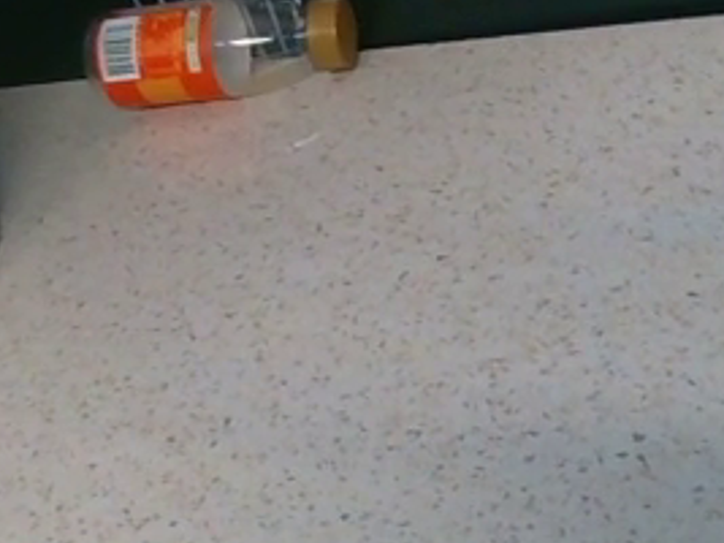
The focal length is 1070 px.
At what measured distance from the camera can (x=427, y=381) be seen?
43.5cm

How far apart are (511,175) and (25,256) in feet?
0.910

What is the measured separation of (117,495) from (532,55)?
30.9 centimetres

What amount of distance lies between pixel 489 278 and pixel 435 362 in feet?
0.159

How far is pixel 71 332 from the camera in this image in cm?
53.2

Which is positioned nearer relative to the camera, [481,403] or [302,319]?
[481,403]

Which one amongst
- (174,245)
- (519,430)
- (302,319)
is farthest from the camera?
(174,245)

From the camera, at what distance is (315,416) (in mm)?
439

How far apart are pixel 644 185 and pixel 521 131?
3.01 inches

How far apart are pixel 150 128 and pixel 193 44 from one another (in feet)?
0.234

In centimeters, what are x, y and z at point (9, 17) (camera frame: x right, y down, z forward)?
(-24.0, -17.2, 71.2)

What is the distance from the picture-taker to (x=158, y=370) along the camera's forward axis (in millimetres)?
490

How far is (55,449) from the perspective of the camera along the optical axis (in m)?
0.475

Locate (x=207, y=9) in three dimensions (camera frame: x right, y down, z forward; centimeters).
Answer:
(-8.9, -14.8, 60.9)

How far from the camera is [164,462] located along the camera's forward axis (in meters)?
0.447

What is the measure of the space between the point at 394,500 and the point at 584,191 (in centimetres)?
17.2

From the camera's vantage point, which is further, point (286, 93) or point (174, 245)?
point (286, 93)

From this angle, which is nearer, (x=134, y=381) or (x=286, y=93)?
(x=134, y=381)

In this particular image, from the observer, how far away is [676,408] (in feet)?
1.276

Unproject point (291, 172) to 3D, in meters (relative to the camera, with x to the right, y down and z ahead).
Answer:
(-0.038, -0.052, 0.569)

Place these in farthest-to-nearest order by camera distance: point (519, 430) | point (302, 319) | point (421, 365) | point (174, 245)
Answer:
point (174, 245) → point (302, 319) → point (421, 365) → point (519, 430)

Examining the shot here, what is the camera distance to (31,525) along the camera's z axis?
44.5cm

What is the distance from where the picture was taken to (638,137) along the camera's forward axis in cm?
49.9
